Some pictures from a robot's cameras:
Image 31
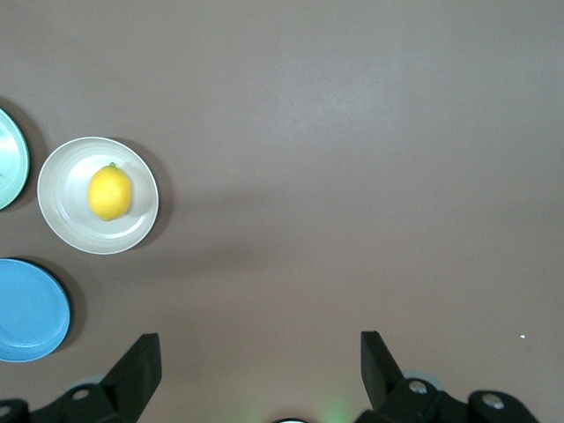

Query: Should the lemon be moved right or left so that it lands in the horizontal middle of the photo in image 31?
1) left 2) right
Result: 2
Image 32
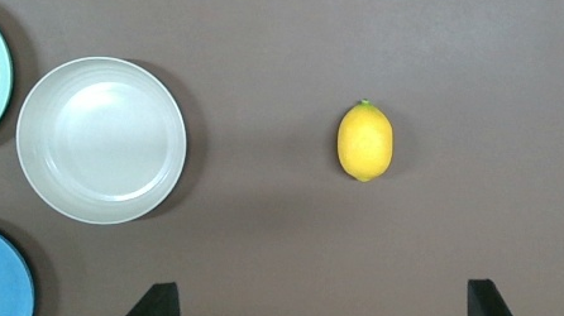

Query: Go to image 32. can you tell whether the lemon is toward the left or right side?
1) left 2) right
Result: 2
